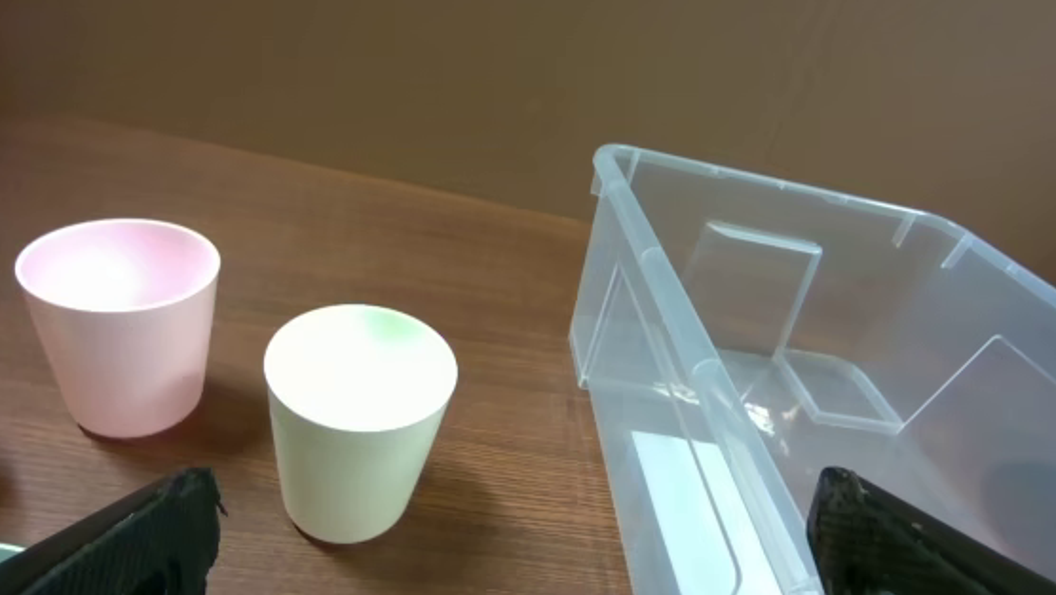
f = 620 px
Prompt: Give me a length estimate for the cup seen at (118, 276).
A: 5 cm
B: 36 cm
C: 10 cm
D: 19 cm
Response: C

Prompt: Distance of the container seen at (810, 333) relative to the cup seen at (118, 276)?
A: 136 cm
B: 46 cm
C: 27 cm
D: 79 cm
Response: B

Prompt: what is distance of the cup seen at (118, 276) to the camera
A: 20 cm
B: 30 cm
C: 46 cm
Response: B

